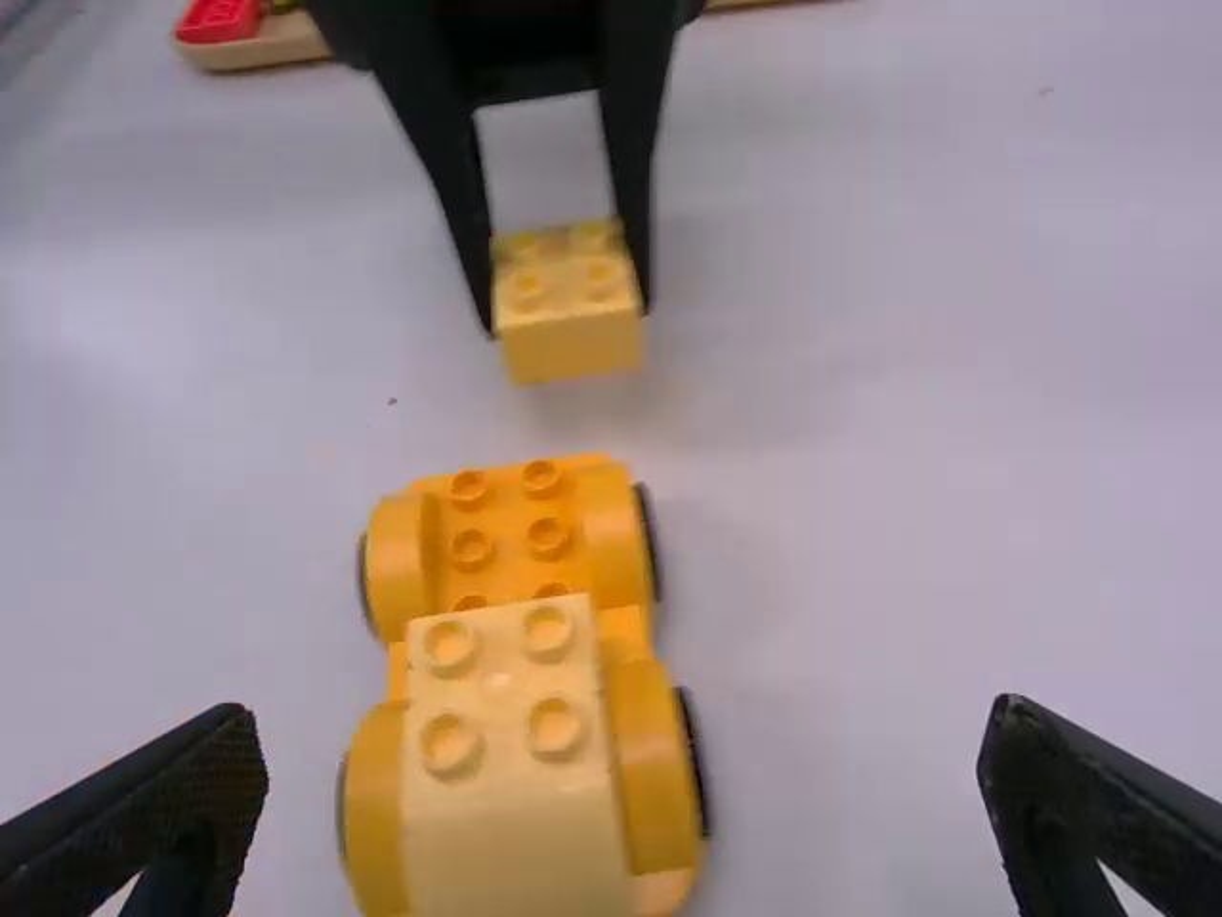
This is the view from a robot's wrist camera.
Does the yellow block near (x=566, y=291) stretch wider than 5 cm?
no

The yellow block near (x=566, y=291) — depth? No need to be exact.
around 17 cm

